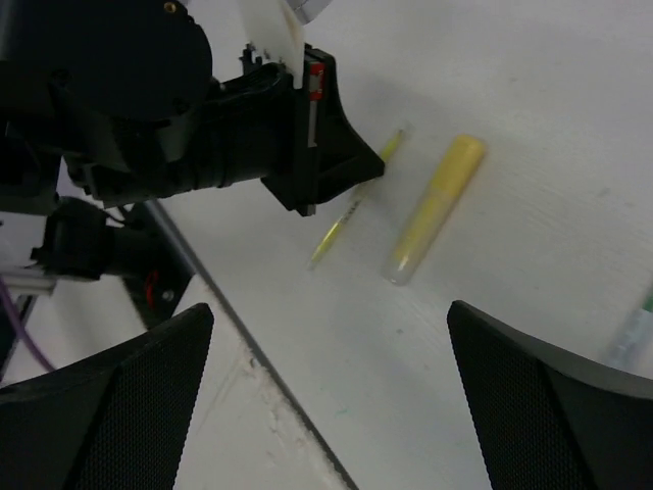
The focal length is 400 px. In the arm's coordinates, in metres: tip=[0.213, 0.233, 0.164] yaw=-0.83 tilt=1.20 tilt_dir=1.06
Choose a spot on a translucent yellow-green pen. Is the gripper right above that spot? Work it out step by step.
Translucent yellow-green pen: at (398, 138)
Spot straight below the gripper: (480, 315)
Offset right in the image ≈ -0.055 m
Offset up in the image ≈ 0.146 m
Image right, in the arm's axes = (cos(yaw), sin(yaw)) = (cos(-0.83), sin(-0.83)) = (0.675, -0.738)
Image up, in the arm's axes = (-sin(yaw), cos(yaw)) = (0.738, 0.675)
Move = offset right × image right + offset up × image up = -0.055 × (0.675, -0.738) + 0.146 × (0.738, 0.675) = (0.071, 0.139) m
Target = tip + move = (0.213, 0.233) + (0.071, 0.139) = (0.284, 0.372) m
Distance to move = √(0.071² + 0.139²) = 0.156 m
Lined up (within 0.02 m)? 0.156 ≥ 0.02, so no
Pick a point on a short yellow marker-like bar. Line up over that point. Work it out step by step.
Short yellow marker-like bar: at (463, 157)
Spot straight below the gripper: (480, 315)
Offset right in the image ≈ 0.002 m
Offset up in the image ≈ 0.108 m
Image right, in the arm's axes = (cos(yaw), sin(yaw)) = (cos(-0.83), sin(-0.83)) = (0.675, -0.738)
Image up, in the arm's axes = (-sin(yaw), cos(yaw)) = (0.738, 0.675)
Move = offset right × image right + offset up × image up = 0.002 × (0.675, -0.738) + 0.108 × (0.738, 0.675) = (0.081, 0.071) m
Target = tip + move = (0.213, 0.233) + (0.081, 0.071) = (0.294, 0.304) m
Distance to move = √(0.081² + 0.071²) = 0.108 m
Lined up to begin with (within 0.02 m)? 0.108 ≥ 0.02, so no
